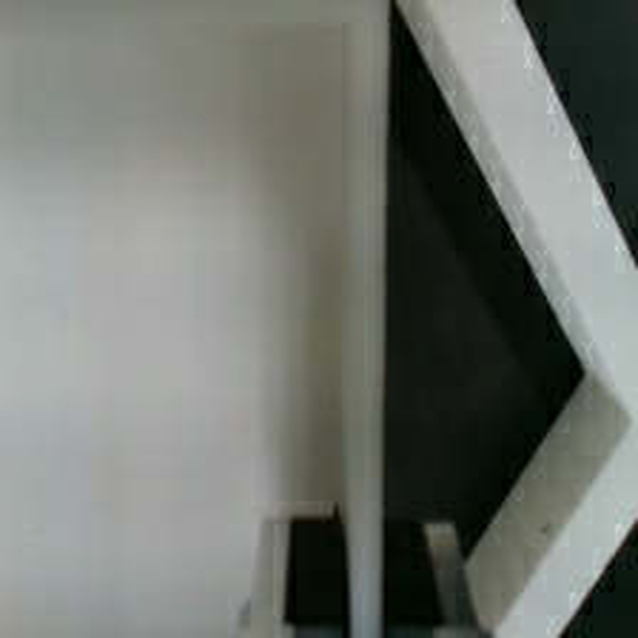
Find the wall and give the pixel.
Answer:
[365,286]

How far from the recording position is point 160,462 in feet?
0.452

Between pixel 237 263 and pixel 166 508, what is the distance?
4.9 cm

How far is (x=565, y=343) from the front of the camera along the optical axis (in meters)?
0.192

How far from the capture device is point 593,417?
0.179 m

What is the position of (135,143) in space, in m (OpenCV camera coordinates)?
(-0.054, -0.027, 0.129)

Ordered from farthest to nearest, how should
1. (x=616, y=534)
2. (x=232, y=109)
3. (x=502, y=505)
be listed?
1. (x=502, y=505)
2. (x=616, y=534)
3. (x=232, y=109)

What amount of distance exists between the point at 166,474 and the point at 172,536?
12mm

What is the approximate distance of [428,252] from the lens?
0.600 feet

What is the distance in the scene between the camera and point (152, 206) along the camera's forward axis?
5.13 inches

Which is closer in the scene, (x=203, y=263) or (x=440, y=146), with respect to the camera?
(x=203, y=263)

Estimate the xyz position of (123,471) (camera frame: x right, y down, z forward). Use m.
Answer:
(-0.061, 0.027, 0.138)

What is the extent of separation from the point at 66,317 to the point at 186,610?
62 millimetres

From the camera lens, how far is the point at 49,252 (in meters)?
0.131

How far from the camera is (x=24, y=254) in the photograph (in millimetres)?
131

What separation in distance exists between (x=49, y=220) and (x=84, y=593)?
0.066 metres

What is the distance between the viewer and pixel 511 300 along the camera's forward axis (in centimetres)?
18.8

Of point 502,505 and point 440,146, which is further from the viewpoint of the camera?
point 502,505
